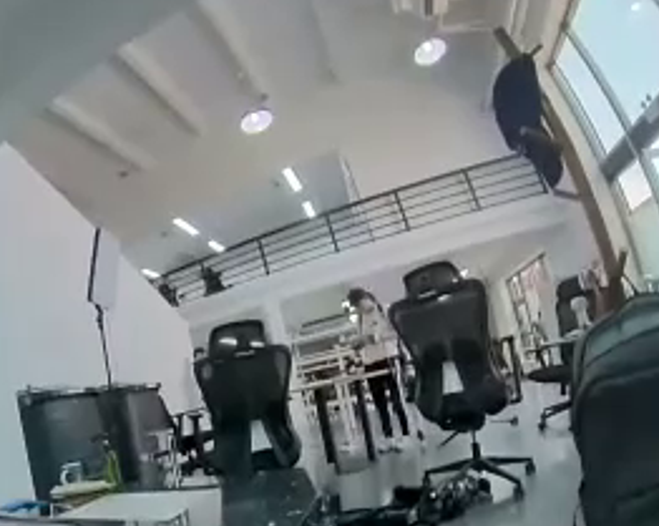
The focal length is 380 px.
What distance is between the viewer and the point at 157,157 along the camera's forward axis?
6.325m

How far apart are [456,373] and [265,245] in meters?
5.460

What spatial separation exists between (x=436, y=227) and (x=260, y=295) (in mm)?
3155

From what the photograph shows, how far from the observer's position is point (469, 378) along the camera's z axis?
2.004 metres

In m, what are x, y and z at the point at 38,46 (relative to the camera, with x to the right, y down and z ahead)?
(-1.140, -1.089, 1.372)

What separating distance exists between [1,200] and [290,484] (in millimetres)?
2032

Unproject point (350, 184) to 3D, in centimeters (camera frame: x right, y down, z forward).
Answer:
(39.6, -136.1, 731.3)

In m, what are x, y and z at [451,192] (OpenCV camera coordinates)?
(2.068, -1.206, 7.113)

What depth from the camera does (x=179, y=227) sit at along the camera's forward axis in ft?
22.101

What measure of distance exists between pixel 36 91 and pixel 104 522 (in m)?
1.875

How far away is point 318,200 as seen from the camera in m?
7.359

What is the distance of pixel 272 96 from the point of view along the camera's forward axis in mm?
6651

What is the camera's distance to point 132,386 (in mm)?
2461

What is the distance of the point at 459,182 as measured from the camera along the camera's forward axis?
7.067m

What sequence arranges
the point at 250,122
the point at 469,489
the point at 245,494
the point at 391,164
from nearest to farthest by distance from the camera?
1. the point at 245,494
2. the point at 469,489
3. the point at 250,122
4. the point at 391,164

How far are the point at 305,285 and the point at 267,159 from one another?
7.322 feet

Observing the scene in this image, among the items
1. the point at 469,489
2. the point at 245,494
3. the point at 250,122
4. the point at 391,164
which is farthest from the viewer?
the point at 391,164

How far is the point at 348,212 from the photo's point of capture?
23.678 ft

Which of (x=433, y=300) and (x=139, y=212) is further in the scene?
(x=139, y=212)

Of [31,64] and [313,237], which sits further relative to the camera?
[313,237]

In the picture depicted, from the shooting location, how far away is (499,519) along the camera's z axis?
159.0 cm

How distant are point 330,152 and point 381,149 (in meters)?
0.891

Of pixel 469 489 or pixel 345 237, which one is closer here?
pixel 469 489
